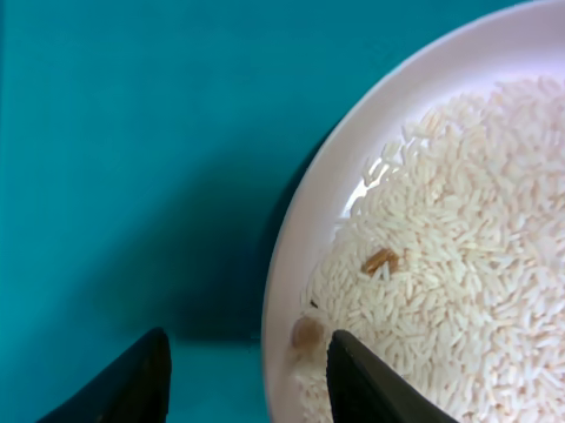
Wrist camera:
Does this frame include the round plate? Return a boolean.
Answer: True
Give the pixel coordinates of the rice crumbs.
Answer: (486, 235)
